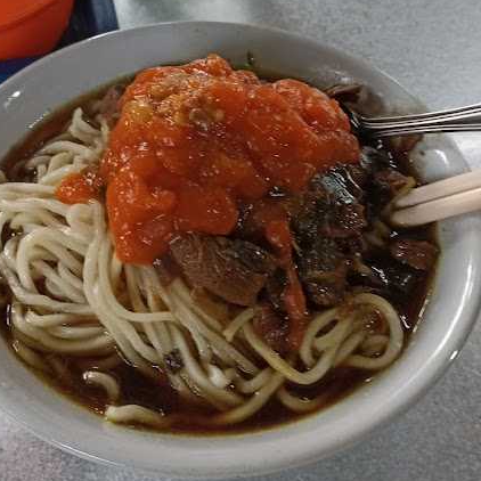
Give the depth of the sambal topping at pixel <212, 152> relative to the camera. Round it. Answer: 37 cm
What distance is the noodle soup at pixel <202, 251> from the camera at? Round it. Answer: 36 cm
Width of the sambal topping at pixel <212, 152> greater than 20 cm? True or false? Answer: False
